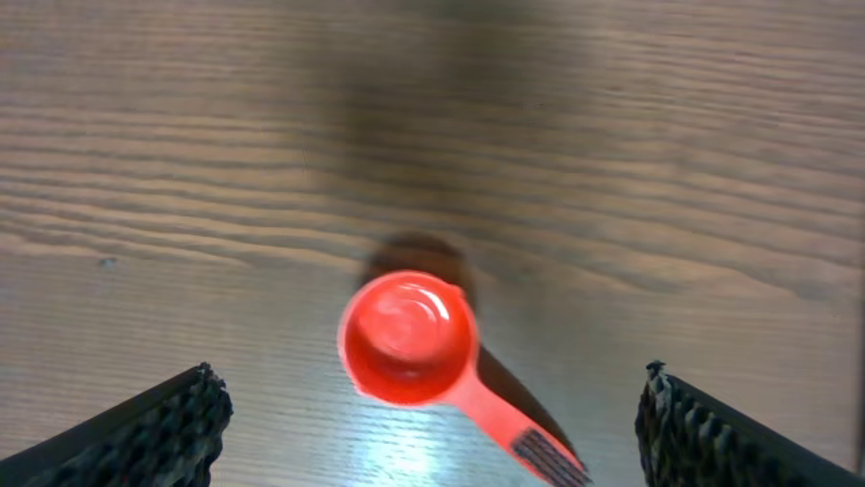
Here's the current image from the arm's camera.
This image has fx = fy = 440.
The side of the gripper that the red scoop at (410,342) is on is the left.
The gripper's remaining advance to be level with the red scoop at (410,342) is 0.113 m.
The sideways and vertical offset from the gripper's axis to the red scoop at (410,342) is 0.013 m left and 0.075 m down.
